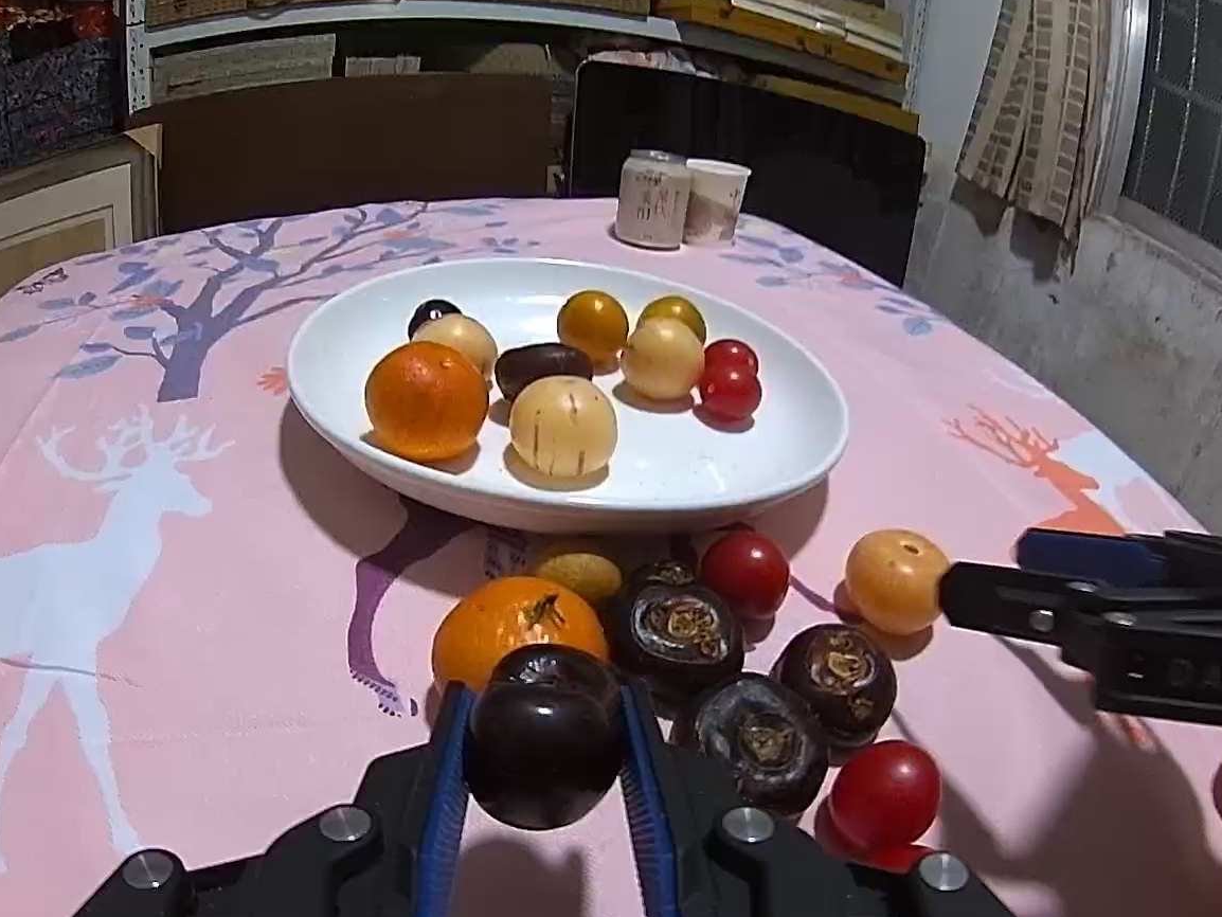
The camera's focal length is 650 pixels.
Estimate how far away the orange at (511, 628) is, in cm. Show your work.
True size ≈ 4.2 cm
Opposite edges: (433, 647), (592, 609)
Size in pixels = √((592 − 433)² + (647 − 609)²) = 163 px
Depth = focal length × true size / size in pixels = 650 × 4.2 / 163 = 16.7 cm
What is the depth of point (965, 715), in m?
0.186
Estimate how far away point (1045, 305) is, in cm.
117.2
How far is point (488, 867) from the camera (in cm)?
14.5
